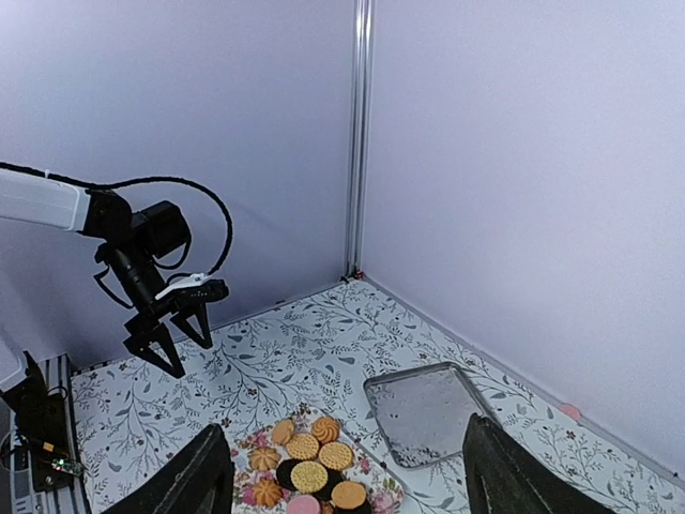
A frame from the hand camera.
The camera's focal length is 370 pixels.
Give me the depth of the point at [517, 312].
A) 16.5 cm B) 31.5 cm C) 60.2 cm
C

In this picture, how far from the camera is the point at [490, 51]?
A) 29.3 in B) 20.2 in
B

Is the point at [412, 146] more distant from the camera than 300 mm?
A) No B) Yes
B

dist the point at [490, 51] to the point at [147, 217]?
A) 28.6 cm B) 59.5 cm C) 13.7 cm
B

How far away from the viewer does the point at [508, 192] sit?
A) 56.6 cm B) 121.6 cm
A

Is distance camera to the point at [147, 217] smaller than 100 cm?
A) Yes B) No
A

